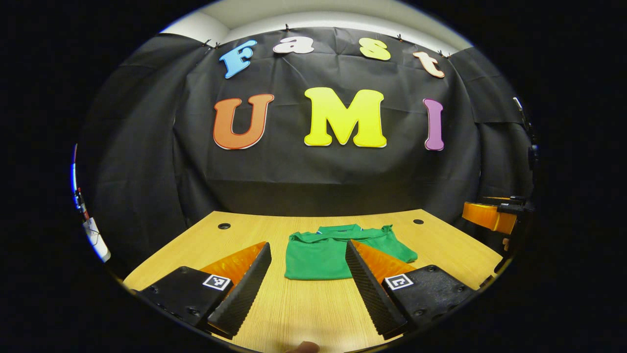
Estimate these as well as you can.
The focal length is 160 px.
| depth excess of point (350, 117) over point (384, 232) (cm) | 10.1 |
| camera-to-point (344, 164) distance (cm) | 60.5 |
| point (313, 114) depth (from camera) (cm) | 59.8 |
